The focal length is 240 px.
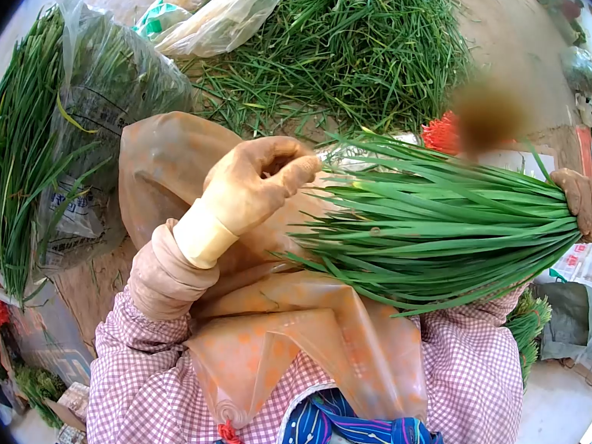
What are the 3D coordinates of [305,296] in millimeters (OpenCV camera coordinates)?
(9, 74, 226)

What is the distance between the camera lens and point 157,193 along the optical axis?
219 millimetres

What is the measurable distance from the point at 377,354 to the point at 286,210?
0.818ft

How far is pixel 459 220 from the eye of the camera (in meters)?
0.15

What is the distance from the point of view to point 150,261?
0.18 m

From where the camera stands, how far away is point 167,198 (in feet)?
0.74

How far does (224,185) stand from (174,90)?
0.43m

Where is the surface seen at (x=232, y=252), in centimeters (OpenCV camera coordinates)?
(-8.0, 3.9, 29.0)

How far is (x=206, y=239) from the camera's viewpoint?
0.568ft

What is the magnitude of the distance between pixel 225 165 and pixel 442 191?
0.18 m

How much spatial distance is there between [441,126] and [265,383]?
2.230 feet

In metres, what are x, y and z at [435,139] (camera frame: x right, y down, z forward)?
(0.361, -0.219, 0.512)

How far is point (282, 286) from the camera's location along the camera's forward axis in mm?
227

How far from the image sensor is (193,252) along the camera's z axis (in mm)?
172

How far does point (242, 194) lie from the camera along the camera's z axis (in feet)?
0.59

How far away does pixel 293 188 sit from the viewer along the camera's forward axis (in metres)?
0.20
